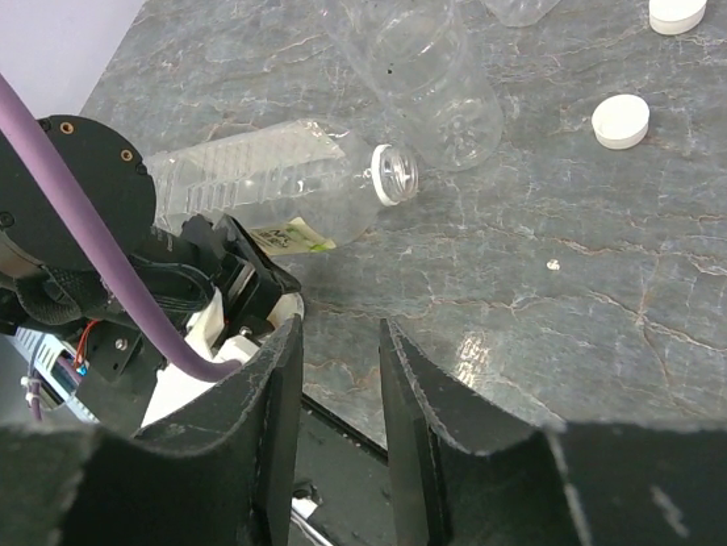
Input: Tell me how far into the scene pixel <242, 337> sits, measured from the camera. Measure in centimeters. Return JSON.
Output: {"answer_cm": 25.8}
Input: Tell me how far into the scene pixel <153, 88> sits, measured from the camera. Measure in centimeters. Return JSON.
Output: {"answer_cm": 59.5}
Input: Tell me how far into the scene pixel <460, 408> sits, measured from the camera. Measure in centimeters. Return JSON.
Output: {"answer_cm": 8.5}
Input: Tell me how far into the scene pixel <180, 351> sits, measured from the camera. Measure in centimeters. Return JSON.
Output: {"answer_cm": 18.1}
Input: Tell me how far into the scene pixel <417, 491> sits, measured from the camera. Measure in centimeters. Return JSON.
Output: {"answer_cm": 7.1}
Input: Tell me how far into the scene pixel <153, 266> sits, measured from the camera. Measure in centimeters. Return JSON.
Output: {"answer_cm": 24.7}
